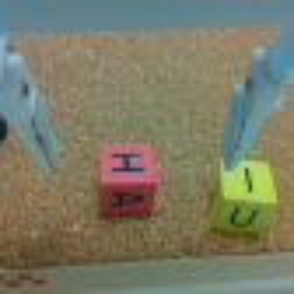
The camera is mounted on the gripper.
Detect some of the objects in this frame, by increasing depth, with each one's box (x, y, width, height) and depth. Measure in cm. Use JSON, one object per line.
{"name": "yellow letter cube", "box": [210, 158, 66, 76], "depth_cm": 23.1}
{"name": "red letter cube", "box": [98, 144, 60, 70], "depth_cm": 23.5}

